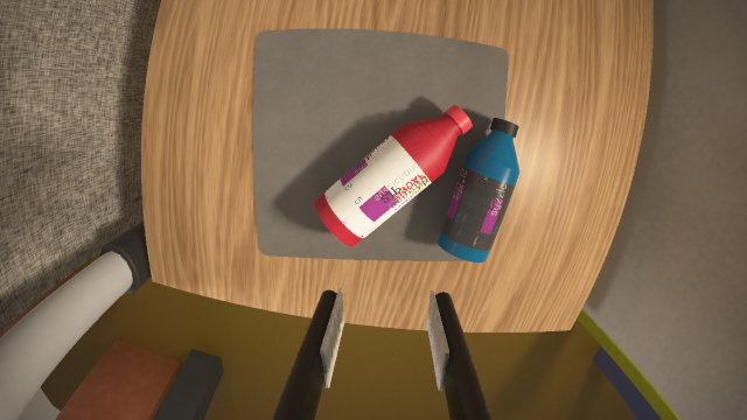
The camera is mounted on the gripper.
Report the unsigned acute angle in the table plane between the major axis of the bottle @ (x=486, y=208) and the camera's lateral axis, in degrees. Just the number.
75
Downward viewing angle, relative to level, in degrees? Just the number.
72
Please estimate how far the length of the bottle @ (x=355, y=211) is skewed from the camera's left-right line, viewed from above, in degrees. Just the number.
41
